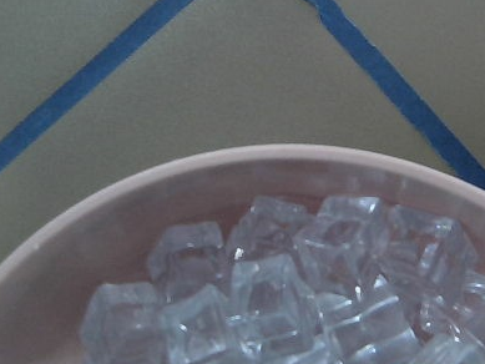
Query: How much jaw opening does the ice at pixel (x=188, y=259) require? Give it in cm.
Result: It measures about 2.6 centimeters.
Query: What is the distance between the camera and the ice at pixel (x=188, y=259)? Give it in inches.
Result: Its depth is about 7.4 inches.
